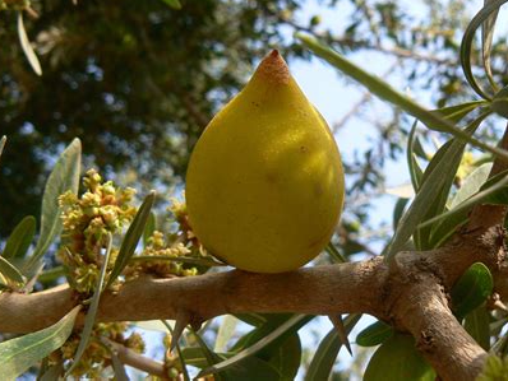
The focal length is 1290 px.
### Give me the longest visible dimension of the flower cluster at (92, 228). Answer in a sentence.
Physically, the flower cluster at (92, 228) is about 0.019 m in length.

### Does the yellow fruit at (266, 176) stretch wider than 0.01 m?
yes

### How long is the yellow fruit at (266, 176) in reality? Answer in a sentence.
Taking its longest dimension, the yellow fruit at (266, 176) measures about 0.032 m.

### How much length does the green leaves in shade at (91, 311) have? Answer in a sentence.
The true length of the green leaves in shade at (91, 311), not its pixel size, is 0.022 m.

### Could you tell me the width of the flower cluster at (92, 228)? Answer in a sentence.
The estimated width of the flower cluster at (92, 228) is 0.010 m.

